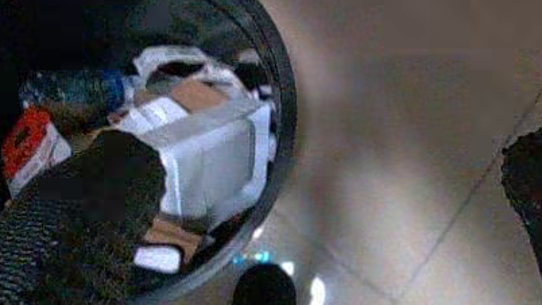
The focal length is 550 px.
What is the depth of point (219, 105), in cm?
45.8
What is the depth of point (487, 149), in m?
0.591
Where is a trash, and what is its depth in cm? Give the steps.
Pixel: (33, 147)
Opposite edges: (3, 164), (54, 127)
Size in pixels = √((54 − 3)² + (164 − 127)²) = 63 px
Actual size ≈ 5.0 cm
Distance = focal length × actual size ÷ size in pixels = 550 × 5.0 ÷ 63 = 43.7 cm
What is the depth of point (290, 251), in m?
0.588
